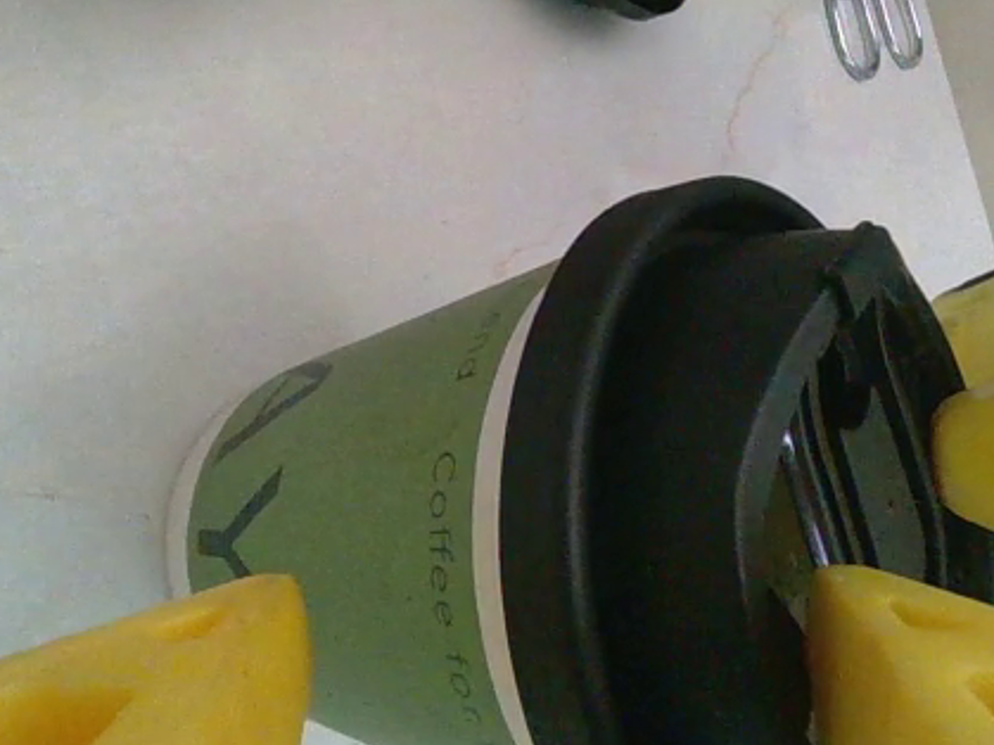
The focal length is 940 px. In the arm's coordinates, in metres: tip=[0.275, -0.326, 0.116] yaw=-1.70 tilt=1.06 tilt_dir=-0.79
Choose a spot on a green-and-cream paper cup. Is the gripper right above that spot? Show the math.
Green-and-cream paper cup: pixel (390, 513)
Where the gripper would land: (550, 621)
Gap right in the picture ~ -0.002 m
Gap up in the picture ~ 0.012 m
Picture right, in the arm's axes = (cos(yaw), sin(yaw)) = (cos(-1.70), sin(-1.70)) = (-0.129, -0.992)
Picture up, in the arm's axes = (-sin(yaw), cos(yaw)) = (0.992, -0.129)
Move = gap right * picture right + gap up * picture up = -0.002 * (-0.129, -0.992) + 0.012 * (0.992, -0.129) = (0.012, 0.000) m
Goal = tip + move = (0.275, -0.326) + (0.012, 0.000) = (0.287, -0.326) m
Length of the move = sqrt(0.012**2 + 0.000**2) = 0.012 m
Lined up (within 0.02 m)? 0.012 < 0.02, so yes
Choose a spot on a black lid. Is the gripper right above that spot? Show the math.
Black lid: pixel (667, 489)
Where the gripper would land: (550, 621)
Gap right in the picture ~ 0.002 m
Gap up in the picture ~ 0.012 m
Picture right, in the arm's axes = (cos(yaw), sin(yaw)) = (cos(-1.70), sin(-1.70)) = (-0.129, -0.992)
Picture up, in the arm's axes = (-sin(yaw), cos(yaw)) = (0.992, -0.129)
Move = gap right * picture right + gap up * picture up = 0.002 * (-0.129, -0.992) + 0.012 * (0.992, -0.129) = (0.012, -0.004) m
Goal = tip + move = (0.275, -0.326) + (0.012, -0.004) = (0.287, -0.330) m
Length of the move = sqrt(0.012**2 + (-0.004)**2) = 0.013 m
Lined up (within 0.02 m)? 0.013 < 0.02, so yes
